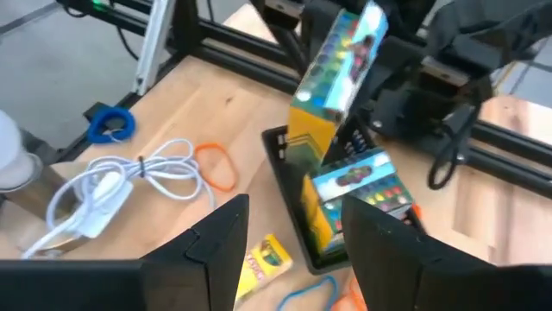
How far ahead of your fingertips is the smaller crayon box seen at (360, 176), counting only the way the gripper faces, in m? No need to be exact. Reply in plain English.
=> In the pointing direction, the distance still to close between the jaws and the smaller crayon box seen at (360, 176) is 0.11 metres.
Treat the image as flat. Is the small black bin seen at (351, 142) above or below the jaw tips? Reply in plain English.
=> The small black bin seen at (351, 142) appears above the jaw tips in the image.
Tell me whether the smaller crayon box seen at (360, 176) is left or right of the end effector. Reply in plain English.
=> The smaller crayon box seen at (360, 176) is positioned to the gripper's right.
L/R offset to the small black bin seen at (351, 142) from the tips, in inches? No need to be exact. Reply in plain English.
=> The left-right offset of the small black bin seen at (351, 142) with respect to the end effector is 3 inches right.
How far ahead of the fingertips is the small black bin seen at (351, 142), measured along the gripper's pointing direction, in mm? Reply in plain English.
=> To be level with the small black bin seen at (351, 142), the gripper must still advance 195 millimetres.
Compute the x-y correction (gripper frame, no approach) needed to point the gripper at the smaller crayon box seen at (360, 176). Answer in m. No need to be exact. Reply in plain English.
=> To center the smaller crayon box seen at (360, 176) on the tool axis, the gripper moves 0.06 metres right and 0.04 metres down.
